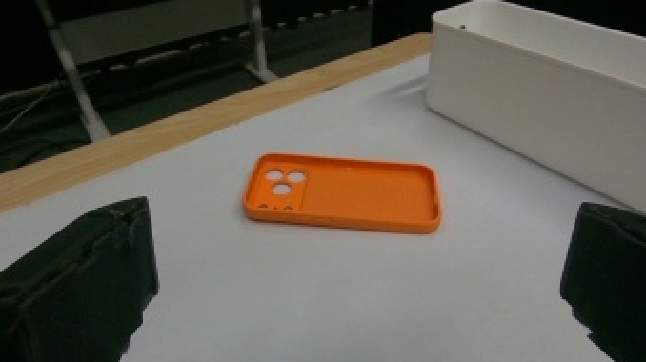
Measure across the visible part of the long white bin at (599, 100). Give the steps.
Real span ≈ 13.5 cm
Edge pixels: (564, 174), (601, 28)
Span in pixels = √((601 - 564)² + (174 - 28)²) = 151 px
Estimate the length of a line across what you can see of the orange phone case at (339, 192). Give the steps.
Real span ≈ 15.5 cm
Edge pixels: (248, 185), (438, 200)
Span in pixels = √((438 - 248)² + (200 - 185)²) = 191 px
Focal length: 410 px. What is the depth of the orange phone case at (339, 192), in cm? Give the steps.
Depth = focal length × real span / span in pixels = 410 × 15.5 / 191 = 33.3 cm
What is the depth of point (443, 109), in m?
0.421
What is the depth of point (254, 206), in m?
0.327
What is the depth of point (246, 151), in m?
0.387
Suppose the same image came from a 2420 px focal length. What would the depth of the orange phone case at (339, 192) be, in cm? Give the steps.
Depth = focal length × real span / span in pixels = 2420 × 15.5 / 191 = 196.4 cm
